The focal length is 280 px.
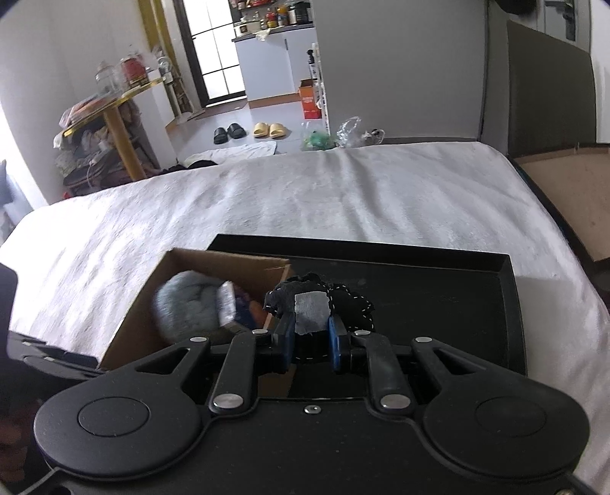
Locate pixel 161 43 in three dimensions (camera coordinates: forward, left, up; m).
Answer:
(2.113, 1.665, 2.235)

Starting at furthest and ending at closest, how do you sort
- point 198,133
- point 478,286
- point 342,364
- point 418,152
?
point 198,133 → point 418,152 → point 478,286 → point 342,364

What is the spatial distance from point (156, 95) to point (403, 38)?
2.34m

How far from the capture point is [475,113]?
1.28m

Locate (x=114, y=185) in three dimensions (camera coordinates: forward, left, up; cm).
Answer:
(119.4, 105.9, 33.7)

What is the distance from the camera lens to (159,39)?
81.65 inches

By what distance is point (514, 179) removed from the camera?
0.42 metres

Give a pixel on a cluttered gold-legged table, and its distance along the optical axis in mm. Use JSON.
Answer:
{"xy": [114, 126], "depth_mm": 887}

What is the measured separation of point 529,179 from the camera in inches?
16.47

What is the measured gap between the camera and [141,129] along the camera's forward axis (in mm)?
1340

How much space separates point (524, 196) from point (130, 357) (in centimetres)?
60.5

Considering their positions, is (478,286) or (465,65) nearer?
(478,286)

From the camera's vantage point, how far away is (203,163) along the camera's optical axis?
3.969 ft

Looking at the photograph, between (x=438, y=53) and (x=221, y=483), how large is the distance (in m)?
1.59

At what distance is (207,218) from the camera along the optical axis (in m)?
0.49

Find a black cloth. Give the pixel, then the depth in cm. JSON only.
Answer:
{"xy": [351, 305], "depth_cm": 13.6}

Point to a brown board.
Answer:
(564, 190)

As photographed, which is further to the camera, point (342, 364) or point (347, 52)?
point (347, 52)

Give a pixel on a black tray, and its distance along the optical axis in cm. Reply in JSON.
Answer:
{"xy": [439, 305], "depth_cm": 29.1}

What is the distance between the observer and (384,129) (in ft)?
4.57

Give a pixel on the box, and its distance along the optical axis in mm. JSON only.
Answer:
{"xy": [134, 320], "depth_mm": 229}

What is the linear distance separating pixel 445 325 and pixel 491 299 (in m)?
0.07
